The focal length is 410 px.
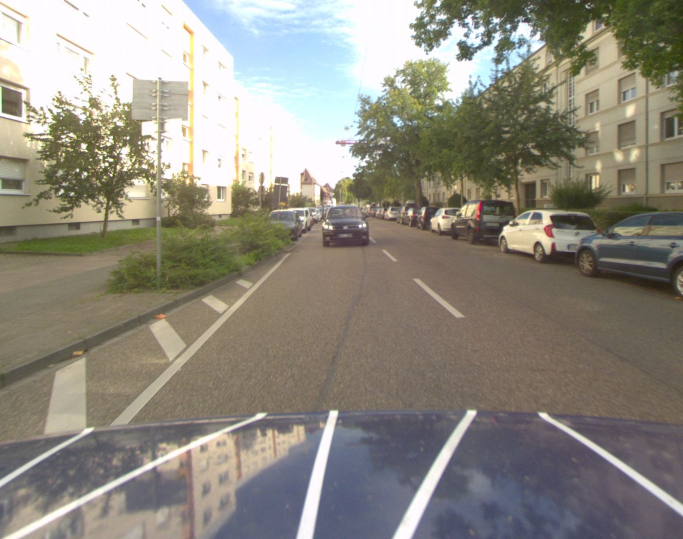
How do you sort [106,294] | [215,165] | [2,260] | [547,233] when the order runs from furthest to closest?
[215,165]
[2,260]
[547,233]
[106,294]

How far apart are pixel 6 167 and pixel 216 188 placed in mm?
20273

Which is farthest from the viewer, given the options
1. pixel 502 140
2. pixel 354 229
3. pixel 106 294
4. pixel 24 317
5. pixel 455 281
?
pixel 502 140

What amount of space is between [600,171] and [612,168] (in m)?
1.45

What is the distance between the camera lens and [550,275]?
9699 mm

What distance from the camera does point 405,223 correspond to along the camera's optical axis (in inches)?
1278

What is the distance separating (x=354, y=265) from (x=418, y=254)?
116 inches

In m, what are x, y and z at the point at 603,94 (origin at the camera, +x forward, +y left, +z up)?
(27.42, -18.39, 12.28)

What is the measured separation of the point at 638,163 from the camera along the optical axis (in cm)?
2489

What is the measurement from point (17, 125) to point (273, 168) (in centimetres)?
5320

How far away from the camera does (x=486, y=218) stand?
15897 mm

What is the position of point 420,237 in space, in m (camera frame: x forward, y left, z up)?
(19.72, -3.80, 1.58)

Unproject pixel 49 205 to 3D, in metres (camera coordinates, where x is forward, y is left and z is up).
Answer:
(16.15, 11.88, 2.61)

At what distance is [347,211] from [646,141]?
19758 millimetres

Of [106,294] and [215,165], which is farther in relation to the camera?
[215,165]

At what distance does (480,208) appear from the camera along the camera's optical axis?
52.3ft

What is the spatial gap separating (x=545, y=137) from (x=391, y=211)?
77.7 ft

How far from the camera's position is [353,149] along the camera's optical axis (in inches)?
1884

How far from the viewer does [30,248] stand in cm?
1344

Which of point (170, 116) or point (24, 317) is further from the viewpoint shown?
point (170, 116)

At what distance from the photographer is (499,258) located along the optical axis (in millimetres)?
12778

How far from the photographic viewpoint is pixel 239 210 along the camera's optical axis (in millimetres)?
43478

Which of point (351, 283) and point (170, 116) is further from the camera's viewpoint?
point (351, 283)
